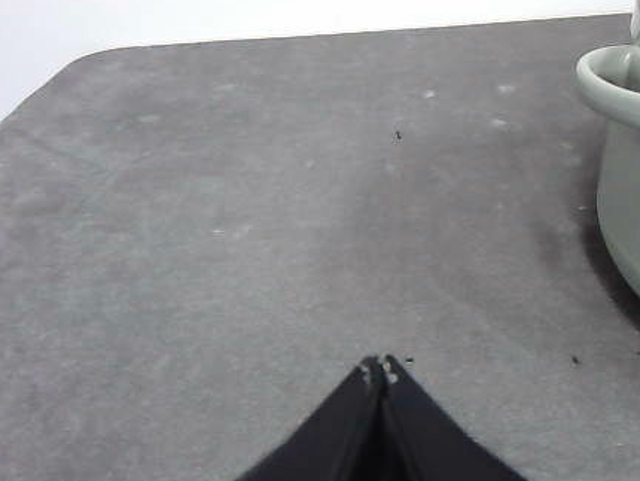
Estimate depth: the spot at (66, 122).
About 0.621 m.
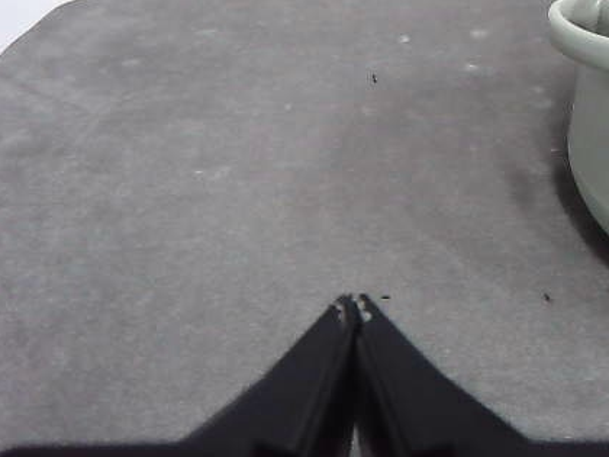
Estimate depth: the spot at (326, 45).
About 0.583 m.
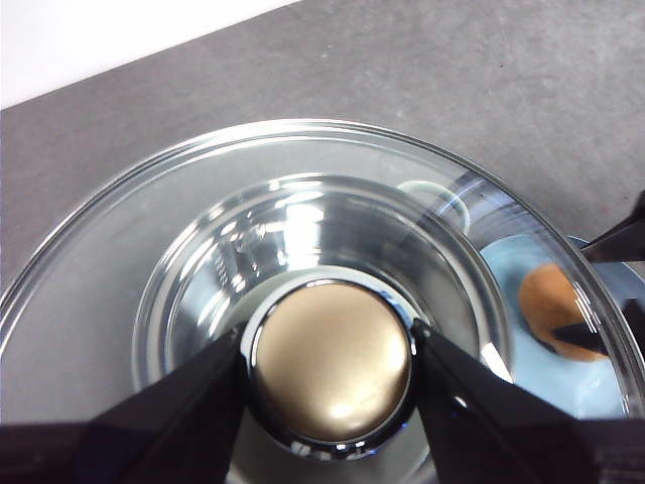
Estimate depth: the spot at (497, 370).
About 0.178 m.
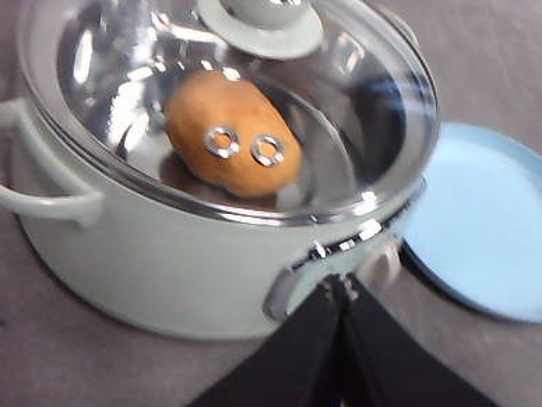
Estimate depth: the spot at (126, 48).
About 0.420 m.
